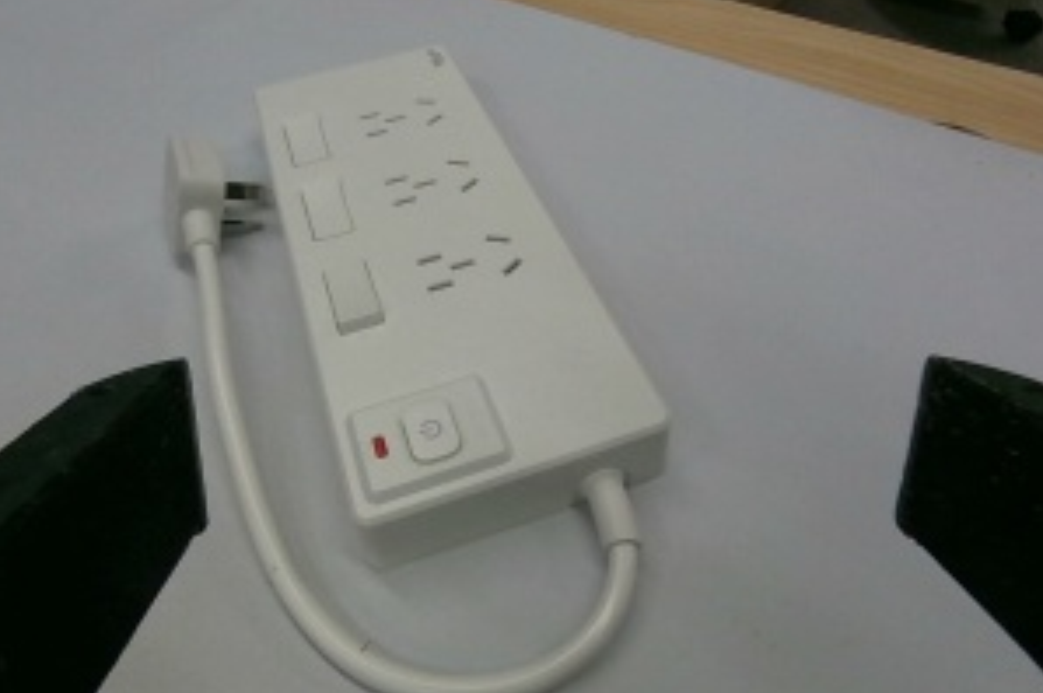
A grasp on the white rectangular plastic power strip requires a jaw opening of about 83 millimetres.
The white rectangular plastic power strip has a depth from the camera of 206 millimetres.
